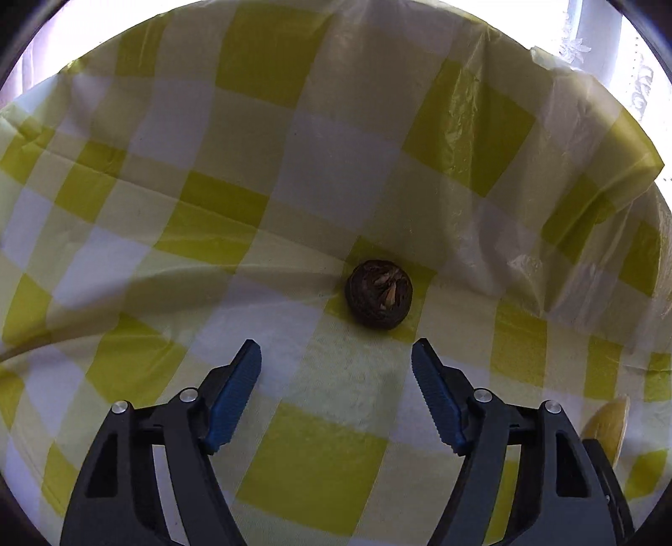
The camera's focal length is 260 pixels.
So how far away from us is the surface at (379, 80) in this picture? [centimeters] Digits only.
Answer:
9.2
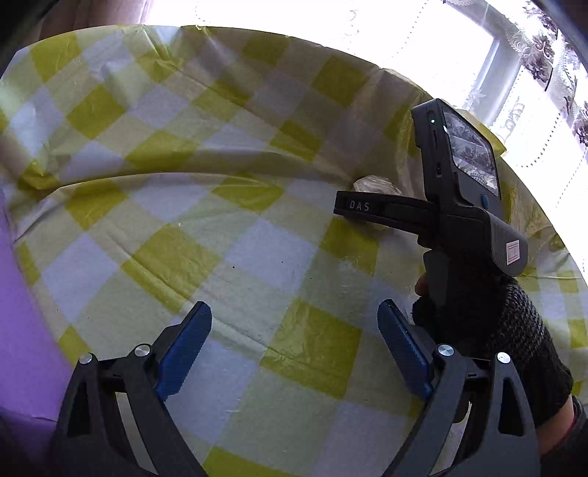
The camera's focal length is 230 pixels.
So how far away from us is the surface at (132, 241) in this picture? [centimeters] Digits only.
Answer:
14.0
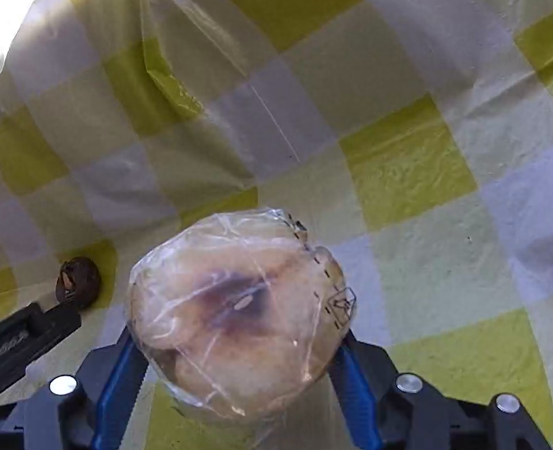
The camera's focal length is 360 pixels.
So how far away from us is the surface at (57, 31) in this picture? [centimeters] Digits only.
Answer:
15.4
